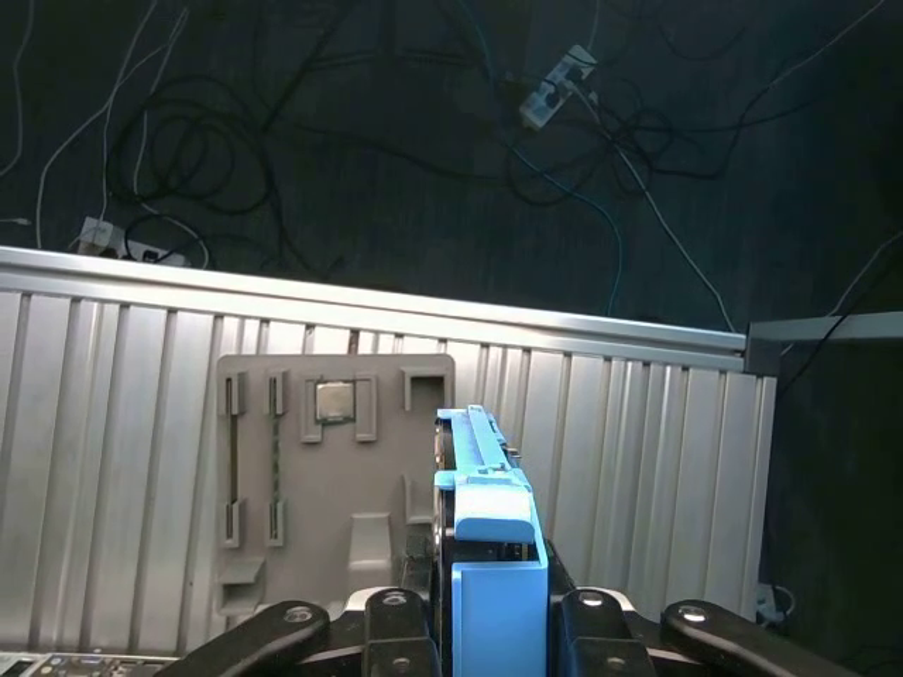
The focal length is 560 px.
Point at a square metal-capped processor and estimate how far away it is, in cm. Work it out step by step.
Location: (333, 394)
Opposite edges: (335, 381), (335, 422)
Size in the image = 422 − 381 = 41 px
Real size ≈ 3.6 cm
Distance = focal length × real size / size in the image = 560 × 3.6 / 41 = 49.2 cm
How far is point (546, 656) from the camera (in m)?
0.12
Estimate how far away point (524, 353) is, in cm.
52.6
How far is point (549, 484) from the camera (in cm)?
52.5
